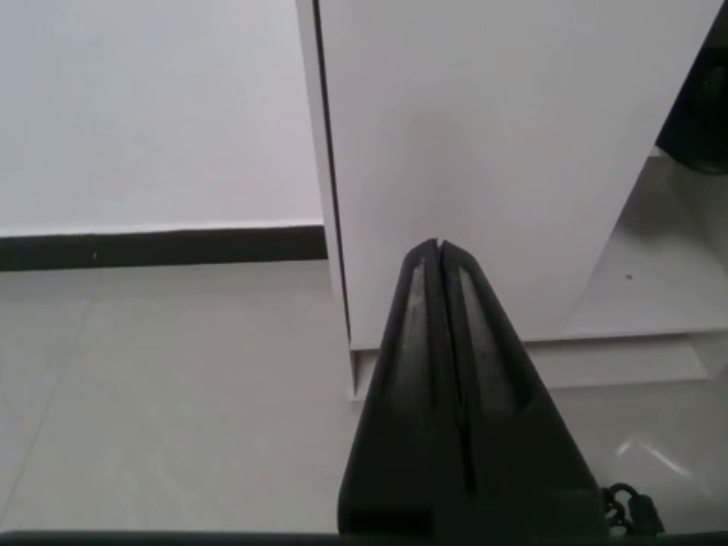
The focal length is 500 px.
depth of point x=5, y=343 77.4 centimetres
Camera distance of point x=636, y=410? 69.9 centimetres
the depth at point x=495, y=116? 36.2 centimetres
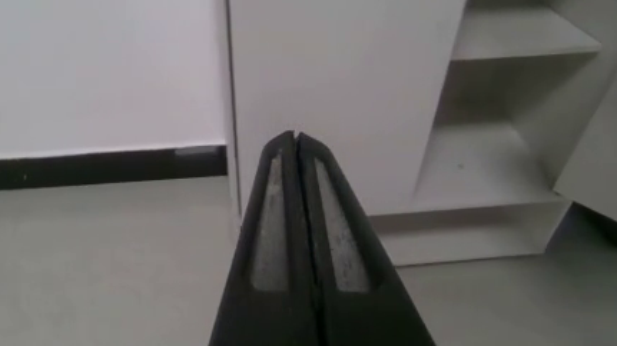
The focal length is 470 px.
depth of point x=334, y=40 53.9 centimetres
Camera distance of point x=616, y=39? 67.4 centimetres
the depth at point x=531, y=272? 89.6 centimetres
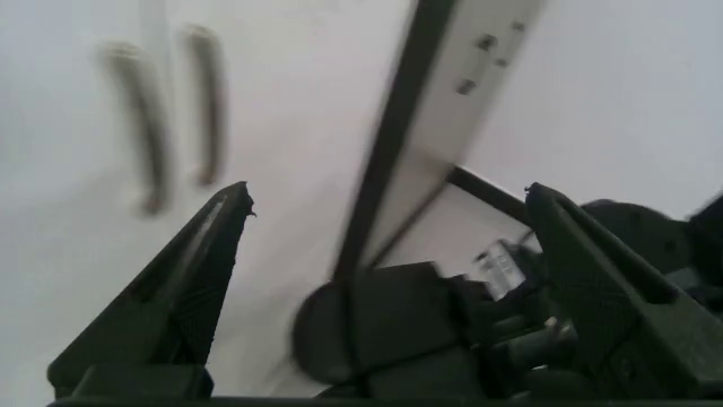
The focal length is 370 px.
depth of point x=31, y=331 20.8 centimetres
Camera distance of point x=184, y=121? 25.7 centimetres
the depth at point x=507, y=112? 115.3 centimetres
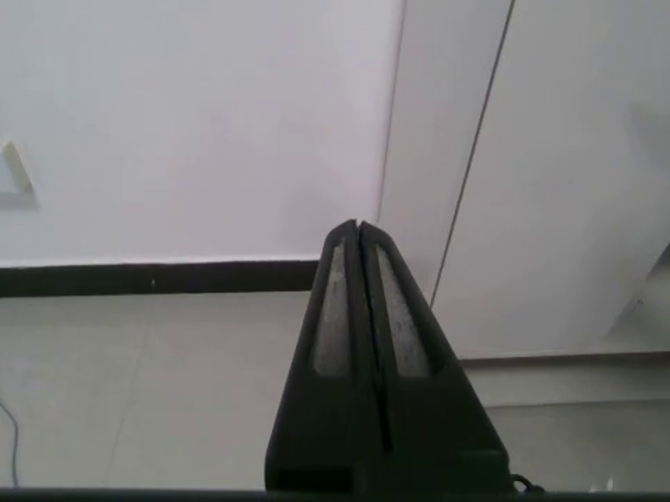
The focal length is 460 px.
depth of point x=652, y=176 48.3 centimetres
Camera distance of point x=73, y=108? 64.3 centimetres
the depth at point x=621, y=126? 43.9 centimetres
